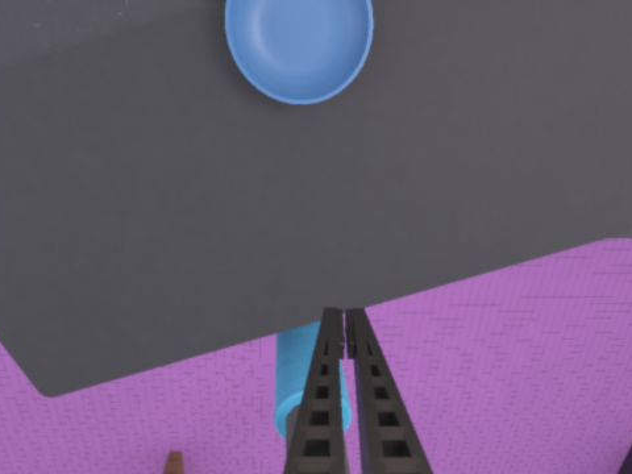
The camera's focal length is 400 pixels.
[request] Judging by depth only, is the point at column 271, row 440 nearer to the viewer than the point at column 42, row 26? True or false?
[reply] False
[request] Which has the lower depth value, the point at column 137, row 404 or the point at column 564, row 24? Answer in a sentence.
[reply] Comparing the point at column 137, row 404 with the point at column 564, row 24, the nearer to the camera is the point at column 564, row 24.
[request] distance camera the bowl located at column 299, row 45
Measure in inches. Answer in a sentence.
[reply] The range from the camera to the bowl located at column 299, row 45 is 12.5 inches.
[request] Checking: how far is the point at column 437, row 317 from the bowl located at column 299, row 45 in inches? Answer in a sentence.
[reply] The bowl located at column 299, row 45 lies at a distance from the point at column 437, row 317 of about 52.5 inches.
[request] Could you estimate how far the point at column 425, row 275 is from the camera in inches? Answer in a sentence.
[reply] The depth of the point at column 425, row 275 is 16.4 inches.
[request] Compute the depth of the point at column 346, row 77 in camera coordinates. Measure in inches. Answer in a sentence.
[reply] The point at column 346, row 77 appears at a camera distance of 12.4 inches.
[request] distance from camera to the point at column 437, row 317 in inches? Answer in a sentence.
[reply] The distance from the camera to the point at column 437, row 317 is 58.3 inches.
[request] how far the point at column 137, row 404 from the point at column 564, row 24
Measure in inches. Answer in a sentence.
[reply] Measured in 3D, the distance from the point at column 137, row 404 to the point at column 564, row 24 is 67.2 inches.
